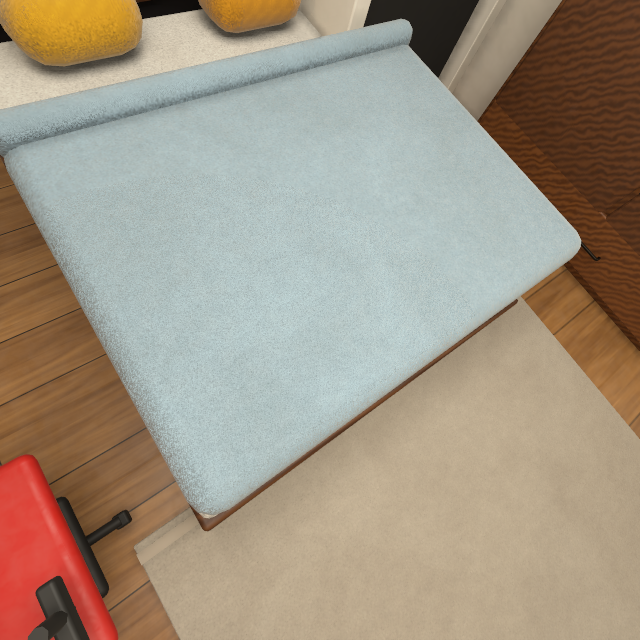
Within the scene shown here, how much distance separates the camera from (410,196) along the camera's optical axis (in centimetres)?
129.3

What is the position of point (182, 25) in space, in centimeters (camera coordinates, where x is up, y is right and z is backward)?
(122.1, -57.0, -156.1)

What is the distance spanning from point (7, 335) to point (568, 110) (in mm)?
2793

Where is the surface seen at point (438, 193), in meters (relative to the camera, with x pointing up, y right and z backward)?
(0.446, 0.418, -1.327)

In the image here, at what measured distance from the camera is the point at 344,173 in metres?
1.267

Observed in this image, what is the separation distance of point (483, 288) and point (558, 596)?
1.409 m

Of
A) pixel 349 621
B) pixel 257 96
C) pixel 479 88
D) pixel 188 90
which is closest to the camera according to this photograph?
pixel 188 90

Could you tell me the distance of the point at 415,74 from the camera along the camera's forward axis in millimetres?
1548

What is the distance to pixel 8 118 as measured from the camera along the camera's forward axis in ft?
3.305

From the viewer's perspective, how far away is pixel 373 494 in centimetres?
158.1

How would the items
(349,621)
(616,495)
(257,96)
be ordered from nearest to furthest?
(257,96) < (349,621) < (616,495)

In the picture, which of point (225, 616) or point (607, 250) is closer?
point (225, 616)

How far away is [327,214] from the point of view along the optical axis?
1.188 m

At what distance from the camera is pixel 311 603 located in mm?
1393

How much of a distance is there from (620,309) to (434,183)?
1612 mm

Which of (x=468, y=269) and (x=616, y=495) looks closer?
(x=468, y=269)

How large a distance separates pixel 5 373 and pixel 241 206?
1.184 metres

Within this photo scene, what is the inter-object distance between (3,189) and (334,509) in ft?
6.763

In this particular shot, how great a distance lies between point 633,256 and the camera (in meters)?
1.984

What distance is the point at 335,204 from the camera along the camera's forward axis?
1.210 meters

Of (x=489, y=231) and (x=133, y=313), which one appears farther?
(x=489, y=231)

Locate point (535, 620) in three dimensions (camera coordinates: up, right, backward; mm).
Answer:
(-1227, 880, -1537)

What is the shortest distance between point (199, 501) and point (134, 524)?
75.7cm
